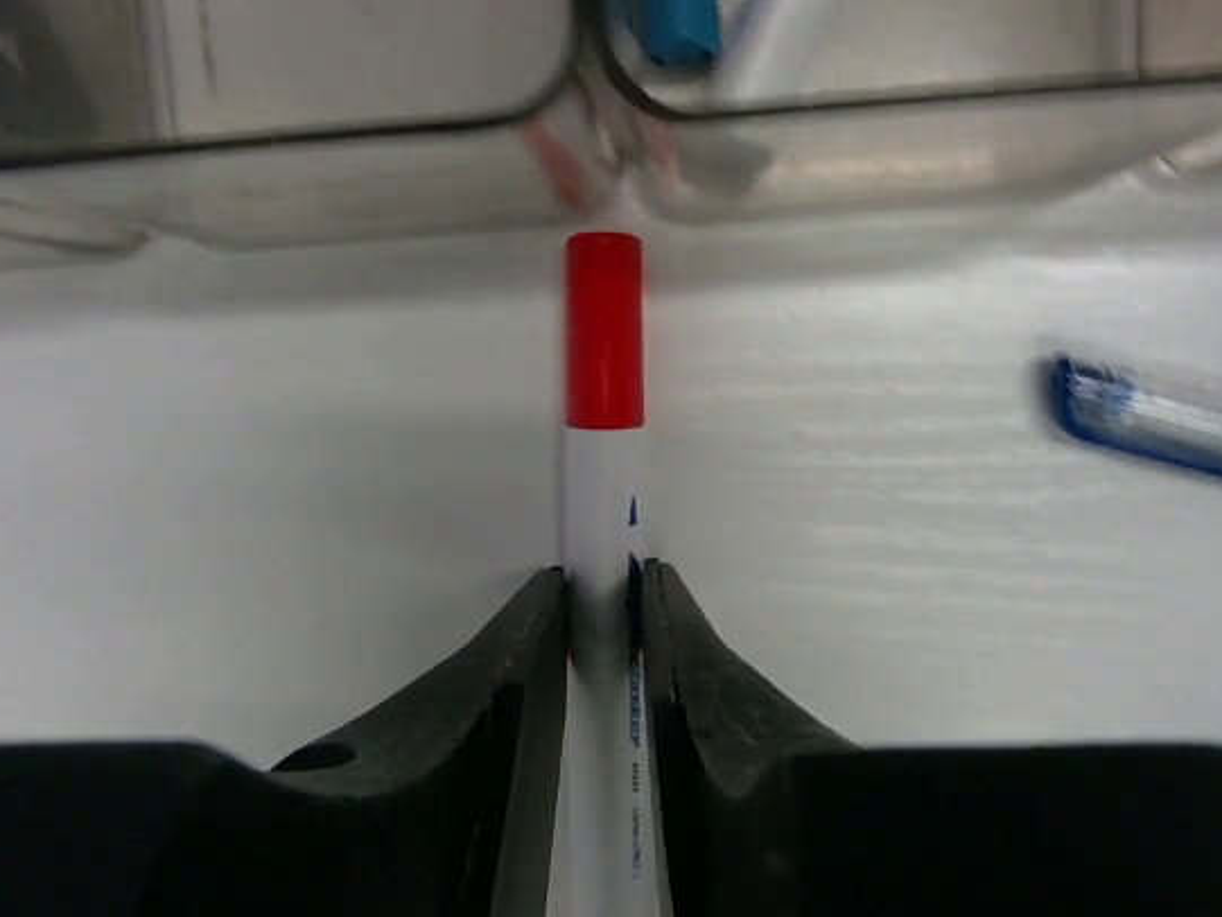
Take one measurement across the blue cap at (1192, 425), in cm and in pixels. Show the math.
Actual size: about 1.4 cm
Endpoints: (1182, 469), (1202, 386)
Size in pixels = sqrt((1202 - 1182)^2 + (469 - 386)^2) = 85 px
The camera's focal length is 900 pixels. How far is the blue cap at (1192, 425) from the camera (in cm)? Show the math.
Distance from the camera = focal length * actual size / size in pixels = 900 * 1.4 / 85 = 14.8 cm
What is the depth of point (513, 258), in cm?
14.5
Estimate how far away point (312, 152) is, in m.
0.091
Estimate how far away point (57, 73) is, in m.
0.136
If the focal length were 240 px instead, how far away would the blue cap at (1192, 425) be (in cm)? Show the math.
Distance from the camera = focal length * actual size / size in pixels = 240 * 1.4 / 85 = 4.0 cm
